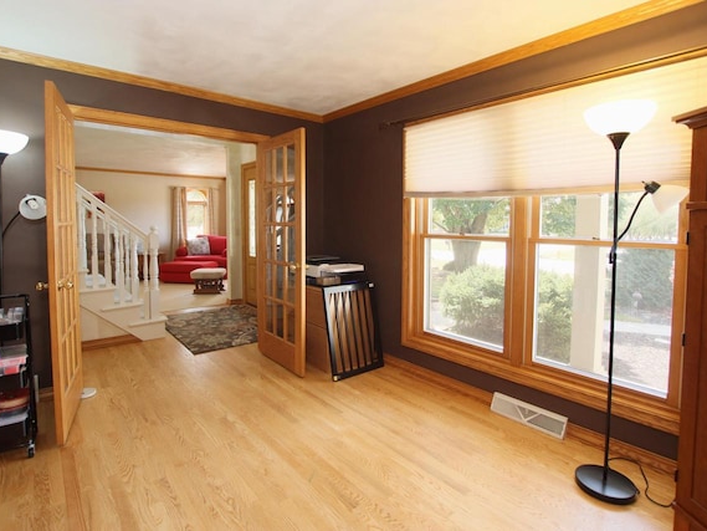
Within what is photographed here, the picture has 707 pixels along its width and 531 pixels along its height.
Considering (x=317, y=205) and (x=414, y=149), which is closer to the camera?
(x=414, y=149)

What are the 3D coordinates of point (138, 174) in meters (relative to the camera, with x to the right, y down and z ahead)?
(-4.76, -2.01, 9.38)

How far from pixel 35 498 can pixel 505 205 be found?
314cm

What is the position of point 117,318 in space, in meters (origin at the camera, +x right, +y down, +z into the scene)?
(-2.47, 0.56, 4.42)

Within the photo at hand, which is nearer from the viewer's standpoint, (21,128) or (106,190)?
(21,128)

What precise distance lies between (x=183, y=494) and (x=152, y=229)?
3.43 meters

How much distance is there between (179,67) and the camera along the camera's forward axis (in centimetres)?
300

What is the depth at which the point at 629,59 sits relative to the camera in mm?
2289

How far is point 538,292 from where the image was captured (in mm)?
2883

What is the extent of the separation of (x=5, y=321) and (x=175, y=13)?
191 centimetres

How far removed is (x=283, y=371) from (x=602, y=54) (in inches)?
123

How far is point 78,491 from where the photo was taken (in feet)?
6.66

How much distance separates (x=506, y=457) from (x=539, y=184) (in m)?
1.62

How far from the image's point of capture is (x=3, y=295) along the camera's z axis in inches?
103

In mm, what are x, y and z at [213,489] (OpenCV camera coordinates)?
(-686, 1092, 2077)

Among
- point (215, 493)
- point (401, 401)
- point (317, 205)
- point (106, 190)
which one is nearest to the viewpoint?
point (215, 493)

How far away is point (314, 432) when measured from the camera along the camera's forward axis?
2.65 meters

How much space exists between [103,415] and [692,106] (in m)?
3.79

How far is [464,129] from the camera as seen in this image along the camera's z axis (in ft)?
10.1

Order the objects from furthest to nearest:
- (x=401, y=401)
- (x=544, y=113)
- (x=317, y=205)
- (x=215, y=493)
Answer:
(x=317, y=205) > (x=401, y=401) > (x=544, y=113) > (x=215, y=493)

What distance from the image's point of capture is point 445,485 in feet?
7.00

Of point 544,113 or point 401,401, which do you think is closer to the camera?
point 544,113

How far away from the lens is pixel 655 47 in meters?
2.20
